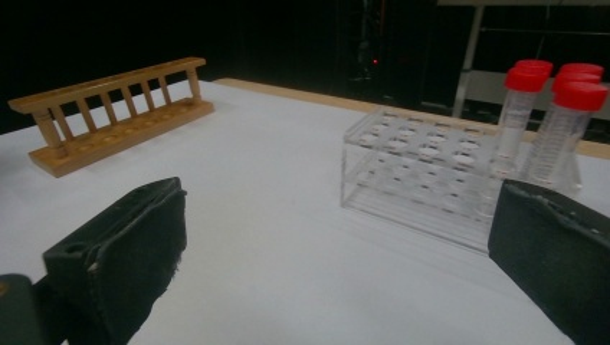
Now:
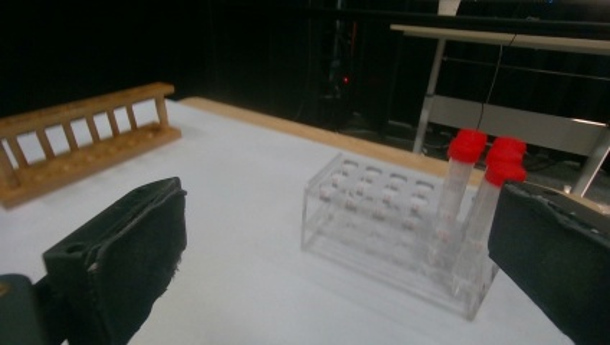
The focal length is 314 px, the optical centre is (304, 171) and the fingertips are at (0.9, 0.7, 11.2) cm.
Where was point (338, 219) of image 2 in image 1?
[380, 172]
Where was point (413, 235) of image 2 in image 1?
[466, 178]
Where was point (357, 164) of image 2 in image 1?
[397, 116]
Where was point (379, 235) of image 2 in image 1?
[426, 185]
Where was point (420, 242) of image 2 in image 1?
[474, 186]
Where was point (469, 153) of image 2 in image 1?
[531, 81]
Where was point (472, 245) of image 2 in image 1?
[538, 182]
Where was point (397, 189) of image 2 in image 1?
[444, 135]
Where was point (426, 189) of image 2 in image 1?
[476, 134]
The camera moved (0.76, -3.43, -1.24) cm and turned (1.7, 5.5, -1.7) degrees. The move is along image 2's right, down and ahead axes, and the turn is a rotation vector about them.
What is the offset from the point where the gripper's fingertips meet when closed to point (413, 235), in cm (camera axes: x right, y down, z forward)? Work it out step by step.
In image 1: (466, 178)
Lens distortion: small
Without the rotation = (466, 178) rotated by (-1.7, -5.5, 1.7) degrees = (429, 191)
Disparity in y = 191 - 235 = -44 px
Pixels from centre = 191 - 171 = 20 px
Depth = (focal length * move down - pixels from centre * move ahead) / disparity = (314 * (-3.43) - 20 * (-1.24)) / (-44) = (-1077.02 - (-24.8)) / (-44) = -1052.22 / (-44) = 23.9 cm
Right of the camera = (x - centre x) * depth / focal length = (413 - 304) * 23.9 / 314 = 8.3 cm
Down from the camera = (y - centre y) * depth / focal length = (235 - 171) * 23.9 / 314 = 4.9 cm
From the fingertips = (right, down, depth) - fingertips = (8.3, 4.9, 23.9) - (0.9, 0.7, 11.2) = (7.4, 4.2, 12.7) cm
Is that point where the fingertips would close? no
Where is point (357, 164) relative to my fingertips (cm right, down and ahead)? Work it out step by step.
In image 1: (397, 116)
Lens distortion: small
Without the rotation = (397, 116) rotated by (-1.7, -5.5, 1.7) degrees = (366, 129)
Disparity in y = 129 - 164 = -35 px
Pixels from centre = 129 - 171 = -42 px
Depth = (focal length * move down - pixels from centre * move ahead) / disparity = (314 * (-3.43) - (-42) * (-1.24)) / (-35) = (-1077.02 - 52.08) / (-35) = -1129.1 / (-35) = 32.3 cm
Right of the camera = (x - centre x) * depth / focal length = (357 - 304) * 32.3 / 314 = 5.5 cm
Down from the camera = (y - centre y) * depth / focal length = (164 - 171) * 32.3 / 314 = -0.7 cm
From the fingertips = (right, down, depth) - fingertips = (5.5, -0.7, 32.3) - (0.9, 0.7, 11.2) = (4.6, -1.4, 21.1) cm
Is that point where the fingertips would close? no
